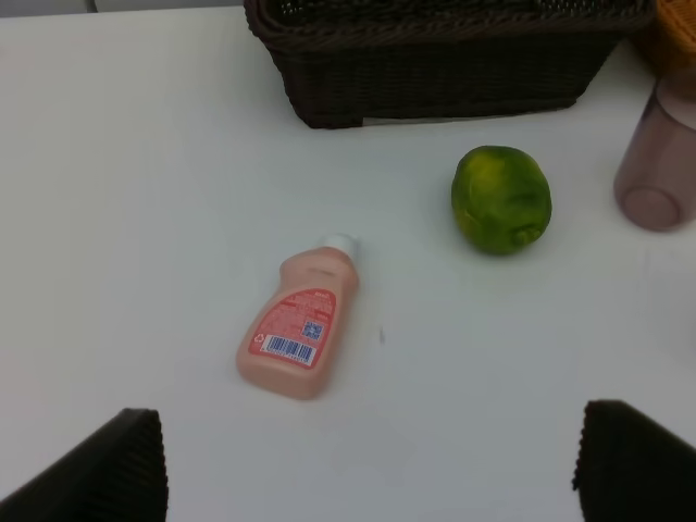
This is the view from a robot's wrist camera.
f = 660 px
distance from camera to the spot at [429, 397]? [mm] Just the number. 395
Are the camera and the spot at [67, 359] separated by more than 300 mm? Yes
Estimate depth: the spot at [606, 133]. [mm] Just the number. 535
